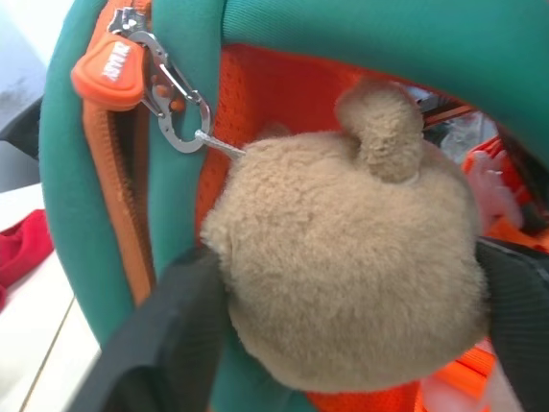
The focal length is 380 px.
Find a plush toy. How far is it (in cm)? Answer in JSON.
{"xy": [350, 264], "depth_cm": 7.7}
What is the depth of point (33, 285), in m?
0.40
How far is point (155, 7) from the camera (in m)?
0.08
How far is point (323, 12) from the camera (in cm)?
7.6
